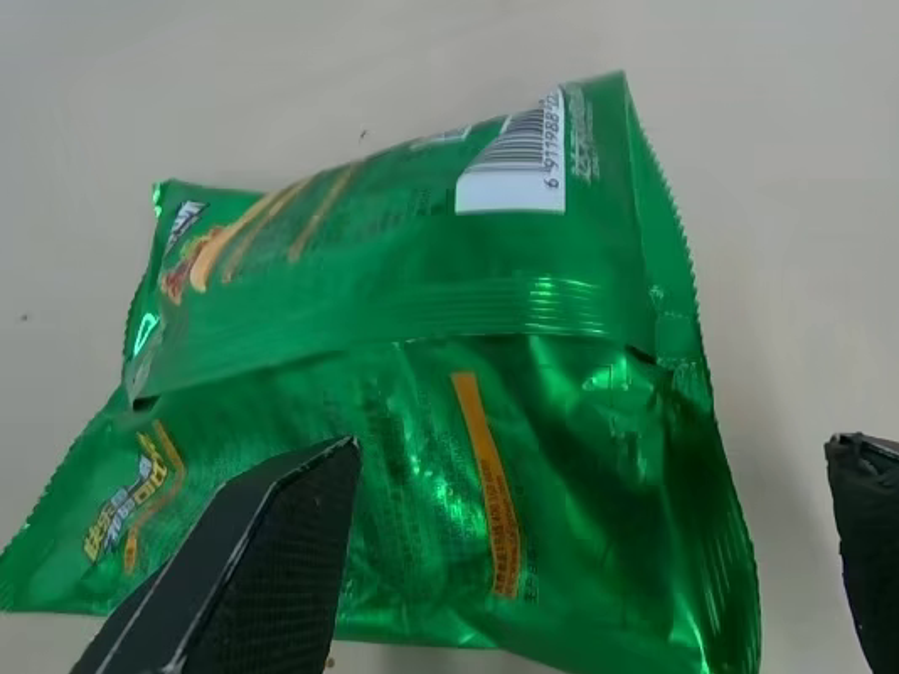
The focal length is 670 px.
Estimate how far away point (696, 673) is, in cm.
10.0
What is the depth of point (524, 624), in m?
0.109
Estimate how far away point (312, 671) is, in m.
0.079
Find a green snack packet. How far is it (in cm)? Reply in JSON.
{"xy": [420, 388], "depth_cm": 11.1}
